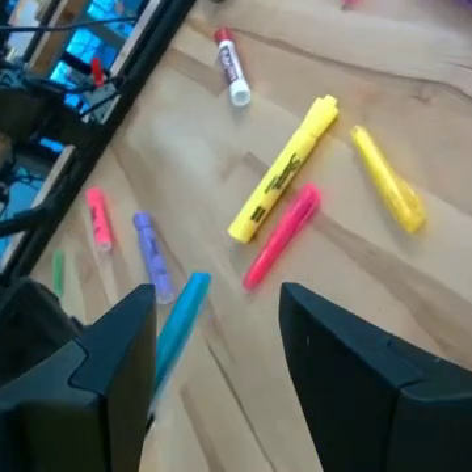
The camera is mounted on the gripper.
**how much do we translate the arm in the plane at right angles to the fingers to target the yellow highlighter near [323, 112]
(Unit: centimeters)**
right 8.5 centimeters and up 3.0 centimeters

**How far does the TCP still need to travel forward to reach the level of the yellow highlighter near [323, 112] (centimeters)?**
21.1 centimeters

